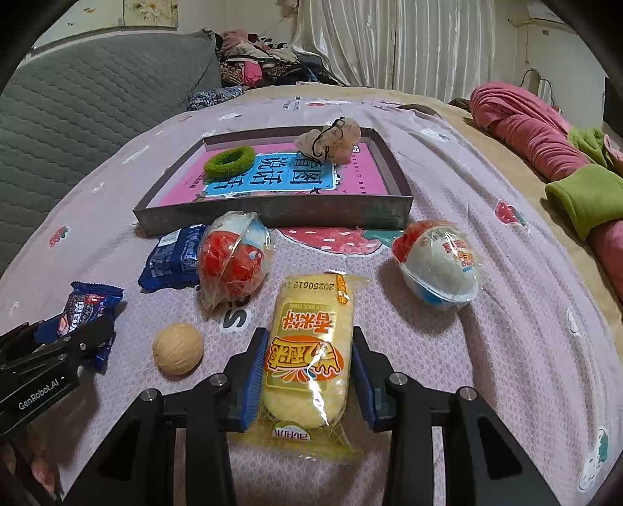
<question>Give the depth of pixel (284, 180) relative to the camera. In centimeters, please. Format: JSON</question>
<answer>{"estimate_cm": 27.8}</answer>
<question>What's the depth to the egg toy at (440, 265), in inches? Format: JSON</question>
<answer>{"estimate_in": 4.8}</answer>
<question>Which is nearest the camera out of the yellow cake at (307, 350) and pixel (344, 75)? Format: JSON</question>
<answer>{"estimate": "yellow cake at (307, 350)"}</answer>
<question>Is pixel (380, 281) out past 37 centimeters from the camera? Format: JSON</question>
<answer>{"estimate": false}</answer>
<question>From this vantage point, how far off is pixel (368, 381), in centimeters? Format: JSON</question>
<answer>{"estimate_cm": 7.6}</answer>
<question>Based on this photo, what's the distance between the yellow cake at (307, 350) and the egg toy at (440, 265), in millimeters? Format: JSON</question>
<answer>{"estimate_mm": 88}</answer>
